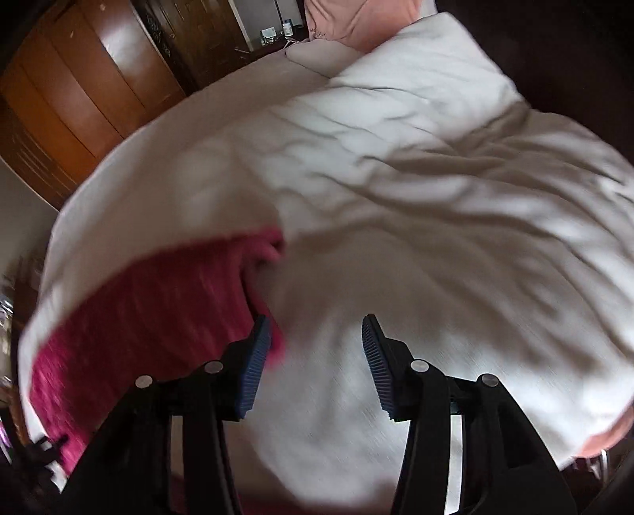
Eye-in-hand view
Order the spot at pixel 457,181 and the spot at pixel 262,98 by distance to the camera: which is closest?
The closer one is the spot at pixel 457,181.
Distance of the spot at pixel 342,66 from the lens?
Estimated at 60.6 cm.
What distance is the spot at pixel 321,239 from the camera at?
Roughly 25.2 cm.
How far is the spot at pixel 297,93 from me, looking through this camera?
It's roughly 66.3 cm from the lens.
